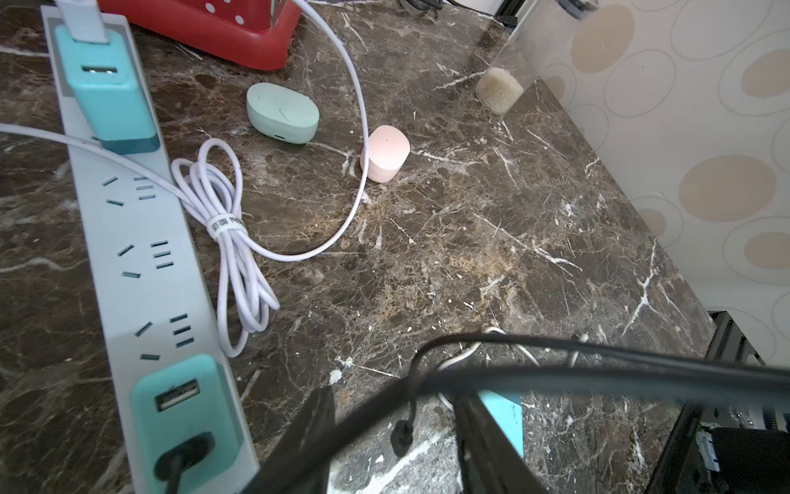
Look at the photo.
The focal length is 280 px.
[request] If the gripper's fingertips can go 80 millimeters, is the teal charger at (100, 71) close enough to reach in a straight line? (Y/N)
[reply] N.
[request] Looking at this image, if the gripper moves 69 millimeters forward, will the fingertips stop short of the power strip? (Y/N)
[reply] N.
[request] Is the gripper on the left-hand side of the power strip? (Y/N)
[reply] N.
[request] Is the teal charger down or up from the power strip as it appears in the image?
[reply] up
